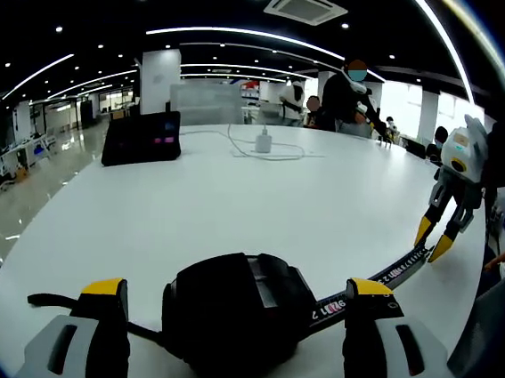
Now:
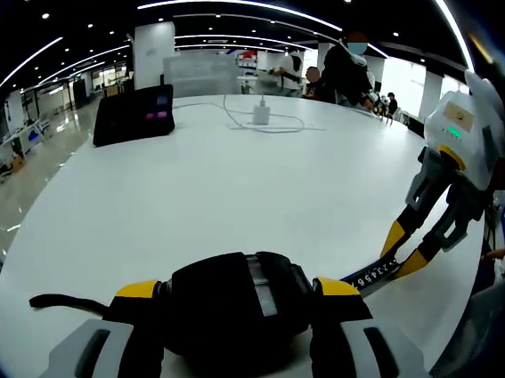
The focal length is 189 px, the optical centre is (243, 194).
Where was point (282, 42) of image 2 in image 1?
[284, 72]
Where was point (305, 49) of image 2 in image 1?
[306, 78]
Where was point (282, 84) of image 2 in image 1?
[284, 114]
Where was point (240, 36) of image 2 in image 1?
[243, 65]
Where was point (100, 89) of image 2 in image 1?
[106, 112]
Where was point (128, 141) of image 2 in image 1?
[135, 164]
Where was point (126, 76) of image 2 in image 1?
[132, 102]
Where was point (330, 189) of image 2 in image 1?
[331, 210]
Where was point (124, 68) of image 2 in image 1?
[130, 93]
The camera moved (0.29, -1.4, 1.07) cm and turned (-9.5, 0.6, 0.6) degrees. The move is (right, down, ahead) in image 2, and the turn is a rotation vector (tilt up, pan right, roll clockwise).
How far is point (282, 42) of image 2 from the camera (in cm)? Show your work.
Same point in image 1: (284, 72)
Lens distortion: too large to triangulate
Estimated depth ~ 491.4 cm
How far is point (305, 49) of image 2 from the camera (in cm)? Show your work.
Same point in image 1: (306, 78)
Lens distortion: too large to triangulate
Estimated depth ~ 495.9 cm
